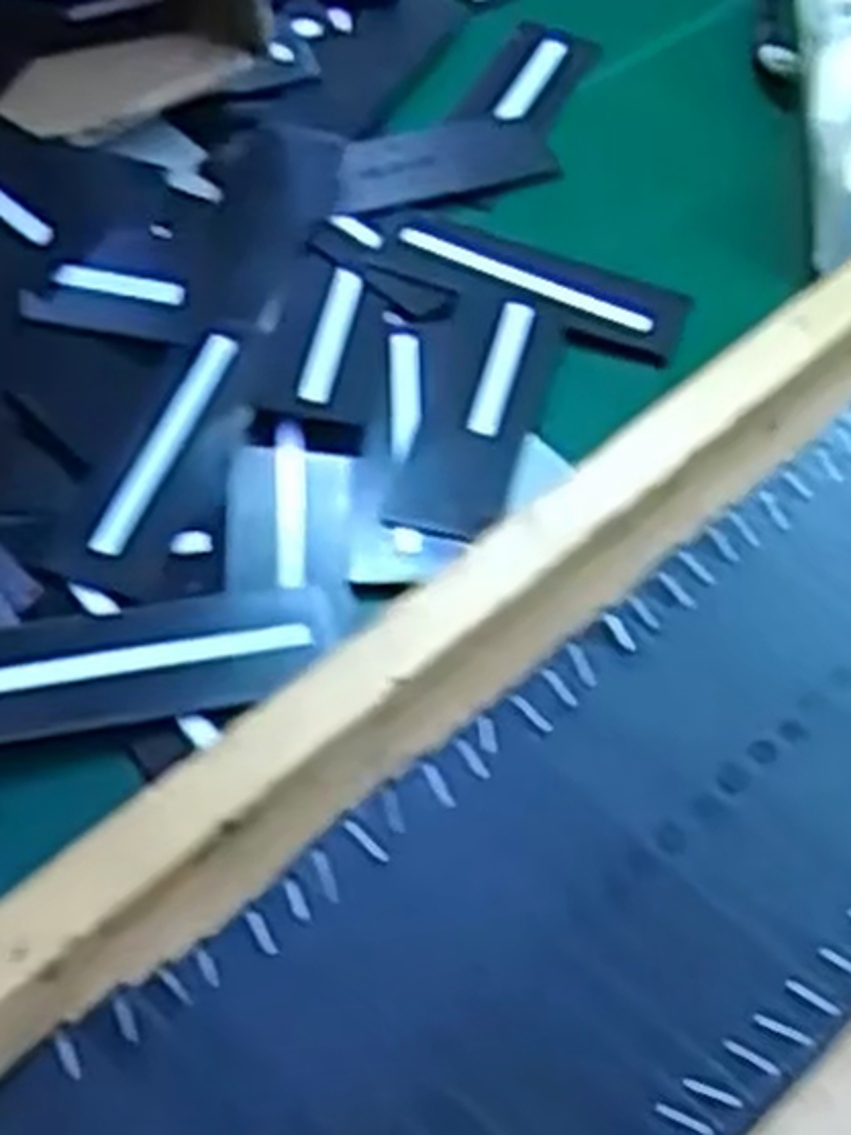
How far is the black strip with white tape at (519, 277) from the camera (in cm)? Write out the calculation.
Edges: (379, 240), (680, 336)
Real size ~ 9.1 cm
Size in the image = sqrt((680 - 379)**2 + (336 - 240)**2) = 316 px
Focal length ~ 1570 px
Depth = focal length * real size / size in the image = 1570 * 9.1 / 316 = 45.2 cm
